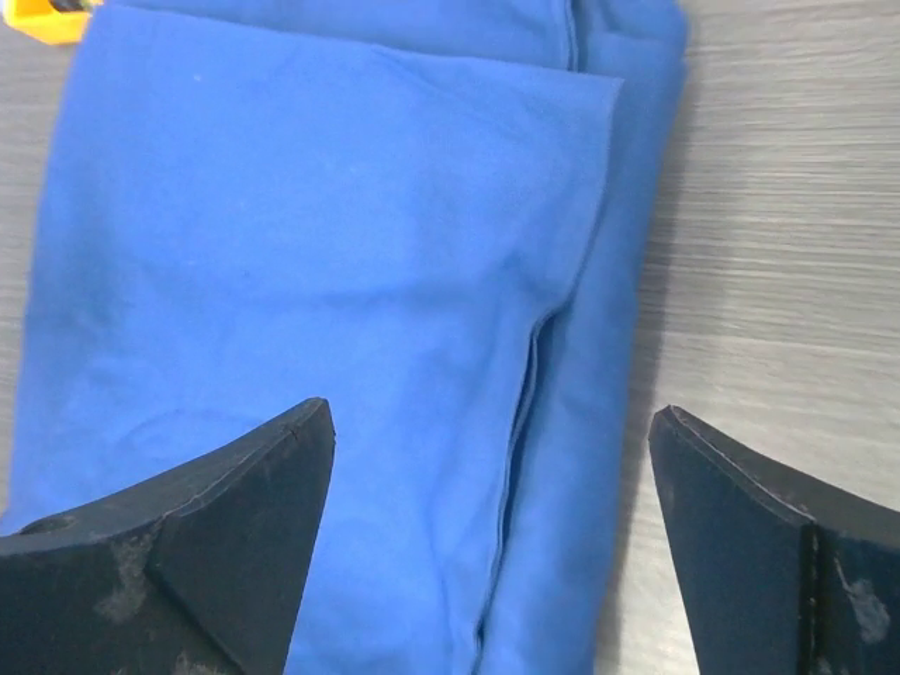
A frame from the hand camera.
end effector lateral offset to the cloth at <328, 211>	Left 8.1 cm.
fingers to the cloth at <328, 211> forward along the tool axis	15.9 cm.
